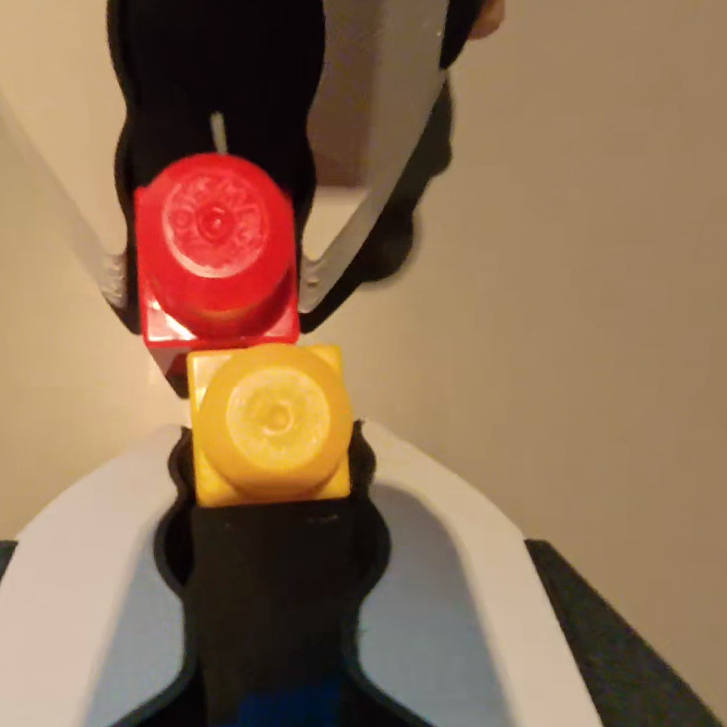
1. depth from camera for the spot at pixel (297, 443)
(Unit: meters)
0.103 meters
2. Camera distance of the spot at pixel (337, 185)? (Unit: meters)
0.128 meters
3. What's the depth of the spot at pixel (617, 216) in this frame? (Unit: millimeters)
189 millimeters
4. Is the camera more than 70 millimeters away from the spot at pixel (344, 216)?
Yes
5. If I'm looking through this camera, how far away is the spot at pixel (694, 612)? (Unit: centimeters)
17.5 centimeters
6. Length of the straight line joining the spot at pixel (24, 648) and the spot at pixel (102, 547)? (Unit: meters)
0.020 meters
